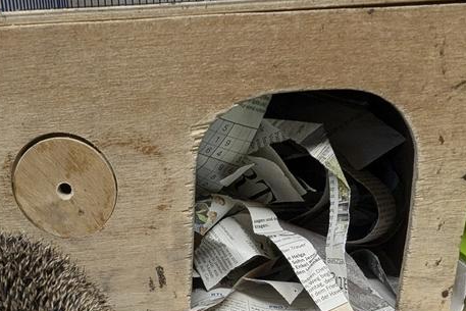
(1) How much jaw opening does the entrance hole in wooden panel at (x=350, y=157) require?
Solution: 120mm.
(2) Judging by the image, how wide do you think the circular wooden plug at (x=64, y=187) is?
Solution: 54mm.
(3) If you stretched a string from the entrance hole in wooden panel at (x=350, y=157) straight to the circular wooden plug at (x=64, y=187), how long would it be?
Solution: 165mm.
